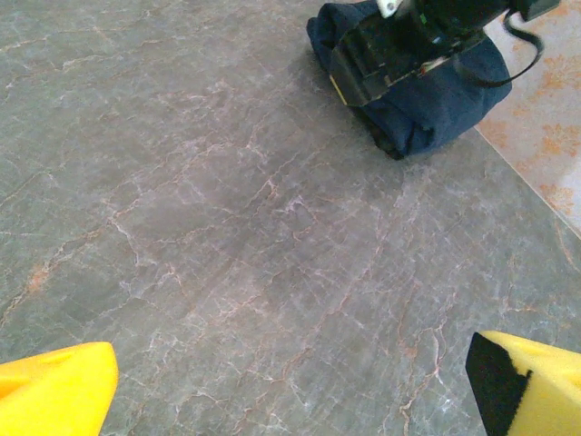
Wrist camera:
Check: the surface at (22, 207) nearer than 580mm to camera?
Yes.

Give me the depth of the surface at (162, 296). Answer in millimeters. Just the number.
253

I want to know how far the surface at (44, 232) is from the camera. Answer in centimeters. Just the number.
24.6

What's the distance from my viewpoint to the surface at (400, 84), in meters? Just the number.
0.383

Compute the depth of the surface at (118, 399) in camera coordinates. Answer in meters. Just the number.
0.213

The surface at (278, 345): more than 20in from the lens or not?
No.

